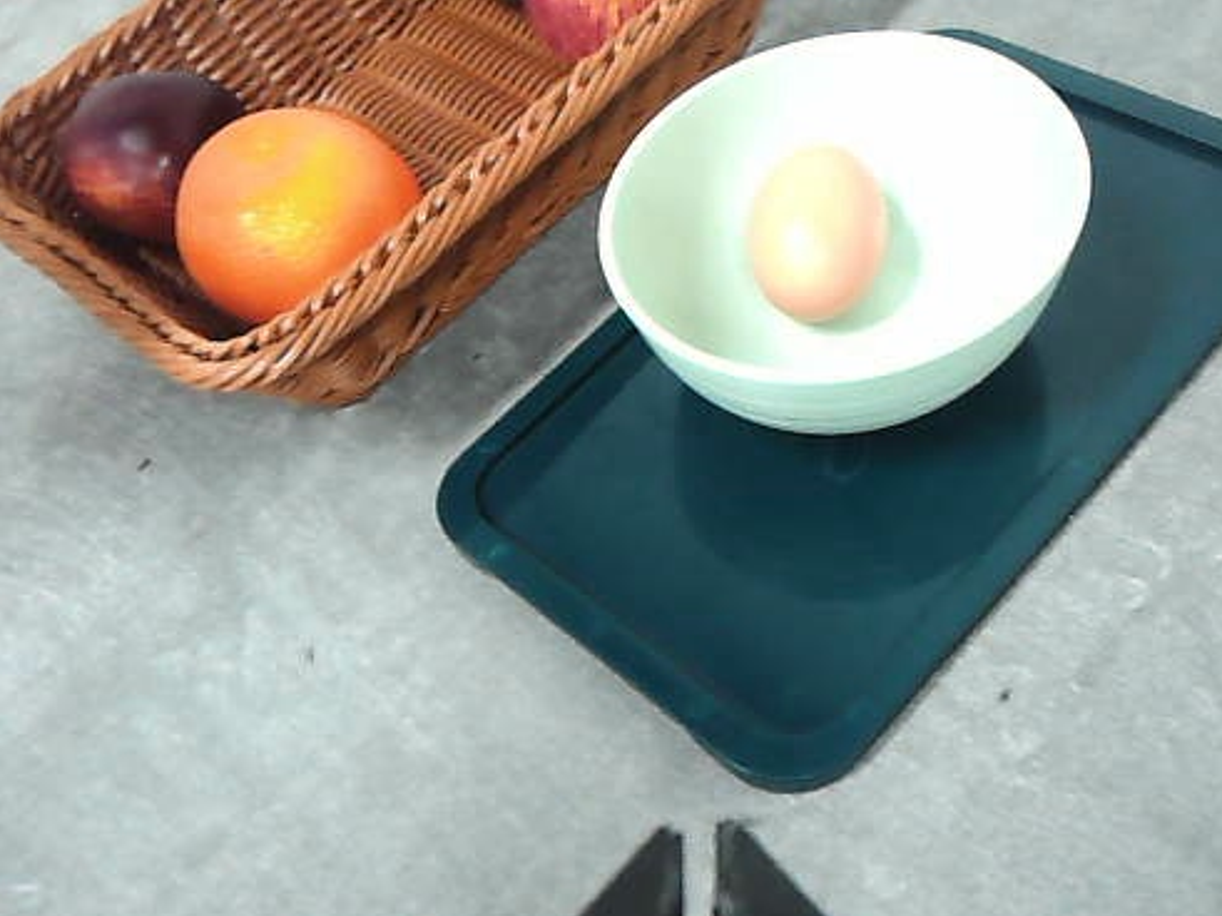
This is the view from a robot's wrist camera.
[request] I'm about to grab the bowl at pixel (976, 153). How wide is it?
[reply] Looks like 0.135m.
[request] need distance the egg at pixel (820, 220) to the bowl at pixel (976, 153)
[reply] roughly 0.051m
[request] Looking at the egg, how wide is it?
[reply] 0.045m or so.
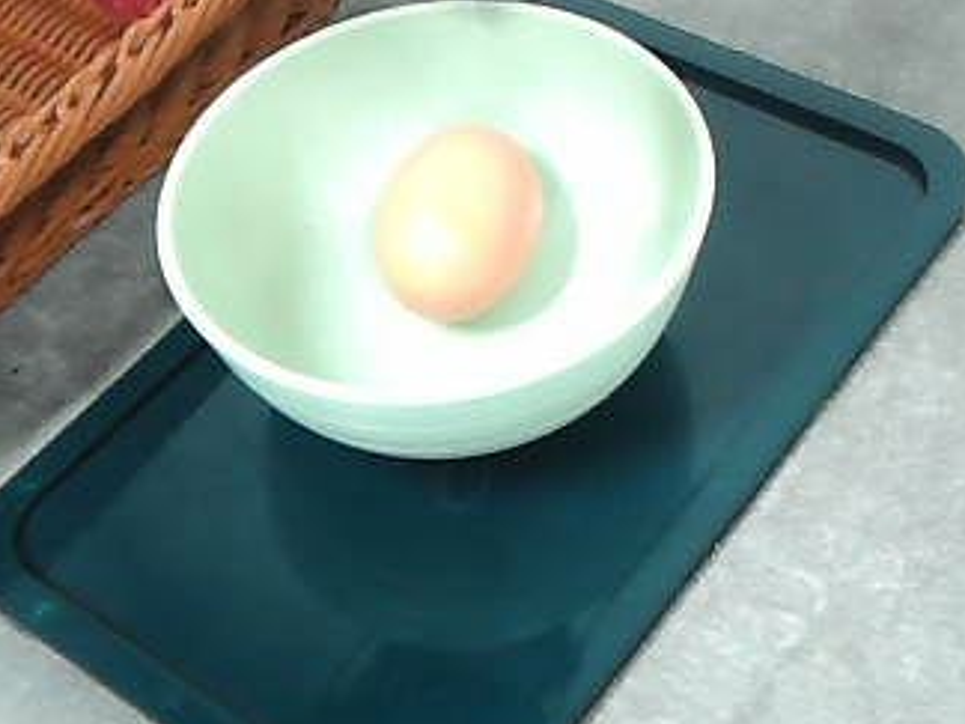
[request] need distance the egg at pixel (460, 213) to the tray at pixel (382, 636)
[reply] roughly 0.113m
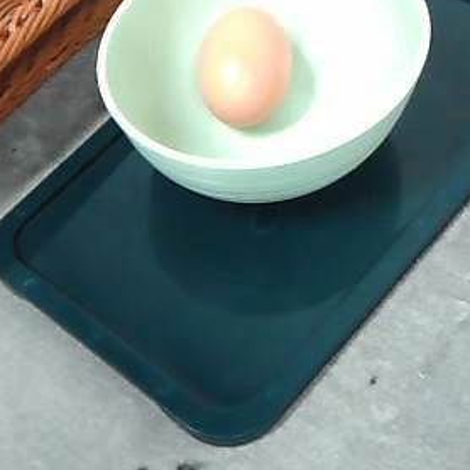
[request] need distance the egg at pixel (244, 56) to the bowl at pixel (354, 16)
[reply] roughly 0.052m
